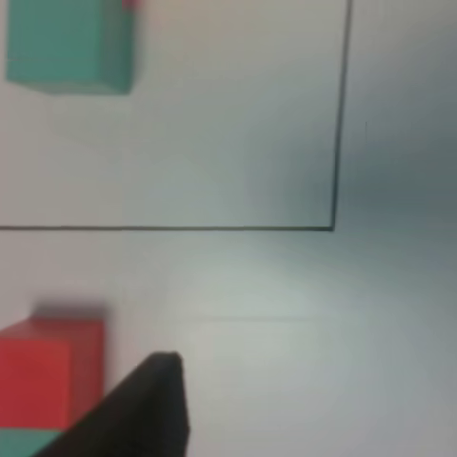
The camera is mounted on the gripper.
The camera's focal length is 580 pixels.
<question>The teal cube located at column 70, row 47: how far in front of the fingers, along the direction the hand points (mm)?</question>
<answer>about 165 mm</answer>
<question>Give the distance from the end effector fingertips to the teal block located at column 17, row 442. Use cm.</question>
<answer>about 19.8 cm</answer>
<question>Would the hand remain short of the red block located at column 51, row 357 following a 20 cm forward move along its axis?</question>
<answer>no</answer>
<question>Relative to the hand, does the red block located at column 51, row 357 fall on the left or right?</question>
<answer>left</answer>
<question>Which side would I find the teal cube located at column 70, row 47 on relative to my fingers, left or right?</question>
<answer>left</answer>
